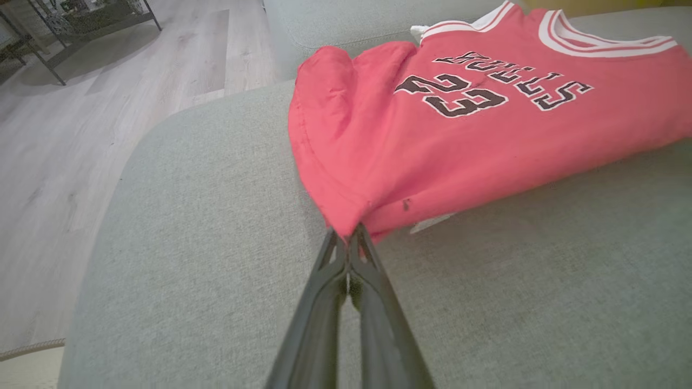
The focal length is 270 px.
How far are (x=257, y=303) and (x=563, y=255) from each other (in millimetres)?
207

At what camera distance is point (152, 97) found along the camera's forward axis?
109.7cm

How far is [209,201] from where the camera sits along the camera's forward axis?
0.235 metres

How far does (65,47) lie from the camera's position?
4.908 feet

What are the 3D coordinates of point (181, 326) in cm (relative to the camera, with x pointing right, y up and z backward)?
(-10.9, -9.4, -17.3)

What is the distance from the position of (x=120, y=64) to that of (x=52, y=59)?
0.482m

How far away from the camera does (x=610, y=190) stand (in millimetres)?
193

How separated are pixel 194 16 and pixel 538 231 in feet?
7.312

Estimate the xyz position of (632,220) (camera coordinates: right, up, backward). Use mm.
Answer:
(209, -25, -180)

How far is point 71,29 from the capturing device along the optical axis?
1624 mm

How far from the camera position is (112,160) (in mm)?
870

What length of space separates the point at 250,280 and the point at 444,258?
0.135m

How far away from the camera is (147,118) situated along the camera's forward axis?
1.002 metres

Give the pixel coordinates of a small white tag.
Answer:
[433, 222]

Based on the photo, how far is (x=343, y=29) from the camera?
1.695ft

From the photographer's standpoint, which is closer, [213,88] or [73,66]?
[213,88]

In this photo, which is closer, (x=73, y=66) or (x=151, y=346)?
(x=151, y=346)

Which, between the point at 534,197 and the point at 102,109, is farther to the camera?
the point at 102,109
